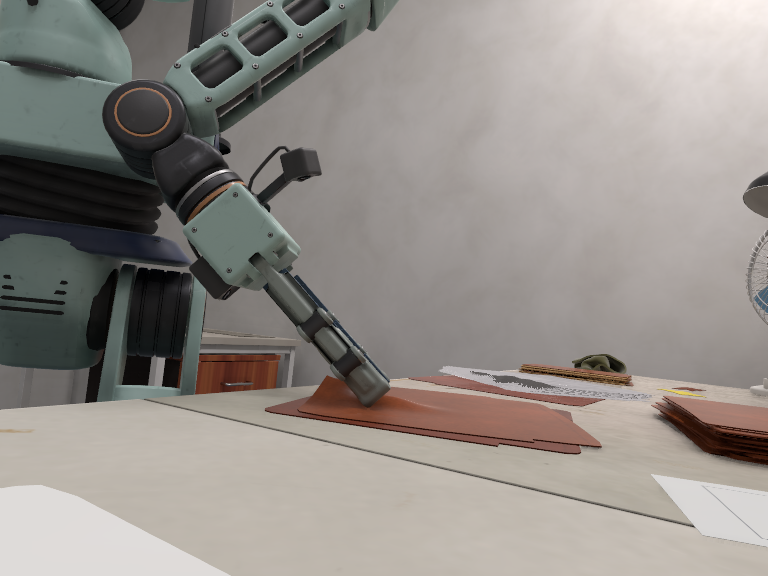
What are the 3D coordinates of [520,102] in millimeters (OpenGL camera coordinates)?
(483, 656, -1992)

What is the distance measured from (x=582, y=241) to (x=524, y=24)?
823 mm

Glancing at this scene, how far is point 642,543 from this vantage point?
20.5cm

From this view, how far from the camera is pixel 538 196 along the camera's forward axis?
6.319 feet

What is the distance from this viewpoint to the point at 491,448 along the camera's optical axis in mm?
349

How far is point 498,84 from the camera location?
204.0 cm

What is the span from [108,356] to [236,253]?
284mm

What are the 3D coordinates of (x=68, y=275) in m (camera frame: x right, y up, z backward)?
(-0.342, 0.014, -0.610)

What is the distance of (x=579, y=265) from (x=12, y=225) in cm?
161.3

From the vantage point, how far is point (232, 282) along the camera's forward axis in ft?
1.440

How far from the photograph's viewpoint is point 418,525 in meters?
0.200

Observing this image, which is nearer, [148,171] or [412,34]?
[148,171]

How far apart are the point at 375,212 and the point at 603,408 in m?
1.683

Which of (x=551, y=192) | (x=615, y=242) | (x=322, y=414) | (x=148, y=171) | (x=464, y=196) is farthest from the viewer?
(x=464, y=196)

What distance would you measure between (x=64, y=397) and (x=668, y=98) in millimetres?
3125

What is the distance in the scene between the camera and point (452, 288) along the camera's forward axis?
2044mm

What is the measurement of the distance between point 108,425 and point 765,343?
1754 mm

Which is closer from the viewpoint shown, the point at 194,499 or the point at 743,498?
the point at 194,499

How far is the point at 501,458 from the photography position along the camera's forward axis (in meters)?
0.323

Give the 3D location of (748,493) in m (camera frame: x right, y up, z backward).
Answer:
(0.192, -0.108, -0.297)

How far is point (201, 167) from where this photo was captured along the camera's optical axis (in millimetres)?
462

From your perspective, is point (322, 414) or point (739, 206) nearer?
point (322, 414)

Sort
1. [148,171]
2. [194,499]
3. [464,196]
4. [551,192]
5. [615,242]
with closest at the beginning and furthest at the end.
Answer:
[194,499]
[148,171]
[615,242]
[551,192]
[464,196]
